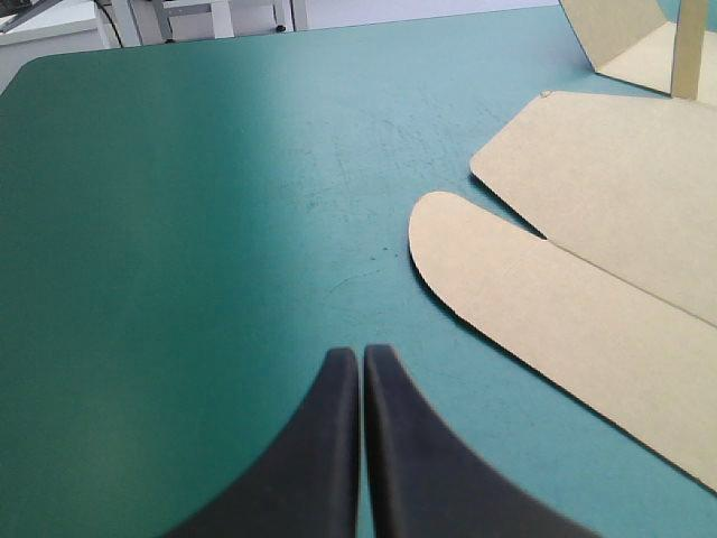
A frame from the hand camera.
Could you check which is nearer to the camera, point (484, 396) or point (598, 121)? point (484, 396)
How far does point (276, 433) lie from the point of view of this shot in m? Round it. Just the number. 0.27
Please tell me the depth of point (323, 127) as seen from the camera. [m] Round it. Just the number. 0.49
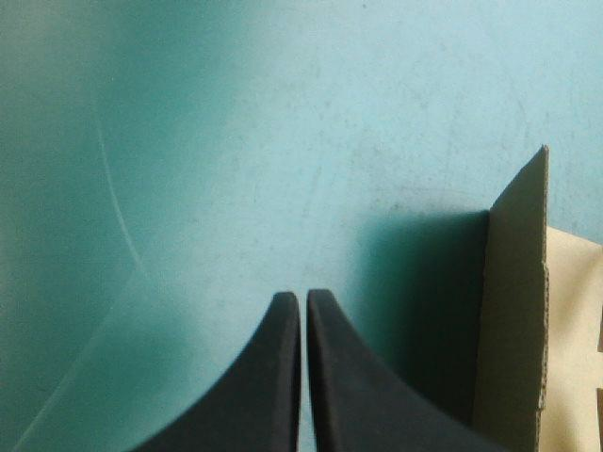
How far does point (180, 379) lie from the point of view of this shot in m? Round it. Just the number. 0.21
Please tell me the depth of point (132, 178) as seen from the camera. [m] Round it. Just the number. 0.23
